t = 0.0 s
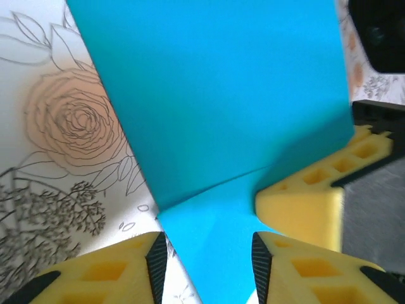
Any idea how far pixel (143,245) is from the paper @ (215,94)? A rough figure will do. ~75 mm
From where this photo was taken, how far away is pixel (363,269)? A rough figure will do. ~62 mm
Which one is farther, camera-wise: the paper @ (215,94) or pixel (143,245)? the paper @ (215,94)
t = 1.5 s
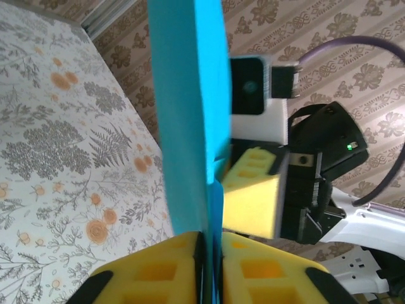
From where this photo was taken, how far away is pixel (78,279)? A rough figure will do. ~327 mm
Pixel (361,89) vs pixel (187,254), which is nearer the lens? pixel (187,254)
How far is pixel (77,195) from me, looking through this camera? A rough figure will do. ~390 mm
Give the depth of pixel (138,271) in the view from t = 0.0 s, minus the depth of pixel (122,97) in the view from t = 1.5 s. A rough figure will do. -612 mm
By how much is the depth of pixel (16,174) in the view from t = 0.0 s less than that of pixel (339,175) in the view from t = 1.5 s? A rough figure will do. 169 mm
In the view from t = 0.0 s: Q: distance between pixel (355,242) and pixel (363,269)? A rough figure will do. ~44 mm
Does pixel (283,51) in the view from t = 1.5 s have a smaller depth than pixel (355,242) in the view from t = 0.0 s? no
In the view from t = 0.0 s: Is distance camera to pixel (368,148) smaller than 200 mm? yes
